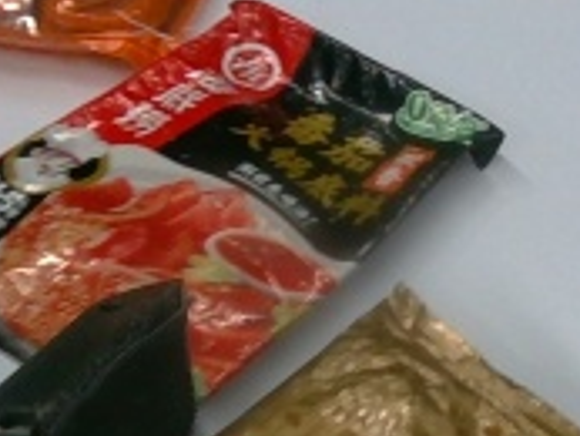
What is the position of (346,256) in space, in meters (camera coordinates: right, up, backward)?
(0.022, -0.015, -0.277)

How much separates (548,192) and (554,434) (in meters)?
0.131

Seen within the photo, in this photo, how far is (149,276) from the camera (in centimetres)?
26.2

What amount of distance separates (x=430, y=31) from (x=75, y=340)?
356 millimetres

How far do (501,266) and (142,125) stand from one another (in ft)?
0.532

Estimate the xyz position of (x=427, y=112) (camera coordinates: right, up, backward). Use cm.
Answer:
(6.1, 4.6, -32.1)

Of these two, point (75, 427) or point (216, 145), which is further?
point (216, 145)

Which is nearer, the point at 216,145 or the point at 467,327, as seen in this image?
the point at 467,327

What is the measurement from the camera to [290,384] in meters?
0.249

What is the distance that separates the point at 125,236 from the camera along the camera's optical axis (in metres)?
0.277

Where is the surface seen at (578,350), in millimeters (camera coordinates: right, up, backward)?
(112, -51, -268)

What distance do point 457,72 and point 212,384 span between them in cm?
21.9

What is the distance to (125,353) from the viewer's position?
78 mm

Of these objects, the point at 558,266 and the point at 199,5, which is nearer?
the point at 558,266

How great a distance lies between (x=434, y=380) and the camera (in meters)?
0.245

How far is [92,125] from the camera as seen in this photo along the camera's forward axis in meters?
0.325

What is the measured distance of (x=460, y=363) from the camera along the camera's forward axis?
250mm

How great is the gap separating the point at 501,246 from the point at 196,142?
13.5 centimetres

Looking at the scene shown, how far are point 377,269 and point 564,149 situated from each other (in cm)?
11.6

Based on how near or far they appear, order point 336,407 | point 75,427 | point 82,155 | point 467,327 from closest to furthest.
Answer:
point 75,427 → point 336,407 → point 467,327 → point 82,155

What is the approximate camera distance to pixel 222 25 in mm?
370

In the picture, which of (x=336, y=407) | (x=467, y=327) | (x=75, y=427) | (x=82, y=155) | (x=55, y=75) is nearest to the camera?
(x=75, y=427)

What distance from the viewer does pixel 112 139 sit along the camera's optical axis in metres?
0.319
